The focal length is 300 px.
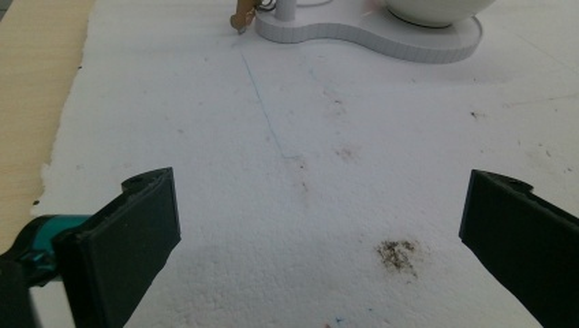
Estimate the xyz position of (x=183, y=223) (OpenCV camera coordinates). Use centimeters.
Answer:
(-5.7, 3.2, 15.9)

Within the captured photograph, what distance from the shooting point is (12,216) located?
0.560 feet

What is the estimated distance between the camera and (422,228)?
0.171m

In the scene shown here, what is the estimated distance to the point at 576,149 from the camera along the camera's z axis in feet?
0.758

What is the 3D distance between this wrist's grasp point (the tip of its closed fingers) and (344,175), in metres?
0.081

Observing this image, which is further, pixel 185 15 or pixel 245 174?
pixel 185 15

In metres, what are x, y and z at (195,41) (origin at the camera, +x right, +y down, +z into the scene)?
(-0.087, -0.114, 0.275)

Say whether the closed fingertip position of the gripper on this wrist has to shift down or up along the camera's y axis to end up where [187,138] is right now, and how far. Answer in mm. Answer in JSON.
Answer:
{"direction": "up", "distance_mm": 24}

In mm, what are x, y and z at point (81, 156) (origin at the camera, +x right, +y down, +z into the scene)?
(-128, -5, 181)

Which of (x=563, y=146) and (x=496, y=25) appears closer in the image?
(x=563, y=146)

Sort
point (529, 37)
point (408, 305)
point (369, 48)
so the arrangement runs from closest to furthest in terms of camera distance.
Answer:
point (408, 305), point (369, 48), point (529, 37)

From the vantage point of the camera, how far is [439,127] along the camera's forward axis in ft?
0.758

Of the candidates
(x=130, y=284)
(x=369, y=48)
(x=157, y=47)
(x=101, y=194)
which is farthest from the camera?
(x=369, y=48)

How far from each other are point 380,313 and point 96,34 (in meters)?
0.316

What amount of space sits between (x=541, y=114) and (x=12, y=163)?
1.344 feet

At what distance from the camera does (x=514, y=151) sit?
22.2 centimetres

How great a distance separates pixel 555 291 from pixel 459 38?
0.311 m

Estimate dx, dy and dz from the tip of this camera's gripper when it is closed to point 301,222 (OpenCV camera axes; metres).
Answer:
(-0.003, 0.025, 0.053)

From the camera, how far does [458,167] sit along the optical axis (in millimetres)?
205

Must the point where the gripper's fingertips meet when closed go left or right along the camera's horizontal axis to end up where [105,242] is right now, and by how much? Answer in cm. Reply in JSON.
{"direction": "left", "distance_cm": 4.6}

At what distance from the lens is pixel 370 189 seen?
186 millimetres

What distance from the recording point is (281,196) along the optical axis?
0.176 meters

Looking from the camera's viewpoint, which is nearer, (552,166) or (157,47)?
(552,166)

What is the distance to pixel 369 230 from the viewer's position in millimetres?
168

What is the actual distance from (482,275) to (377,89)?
160 millimetres

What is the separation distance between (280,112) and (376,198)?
94mm

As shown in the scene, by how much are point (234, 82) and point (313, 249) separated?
15.1 cm
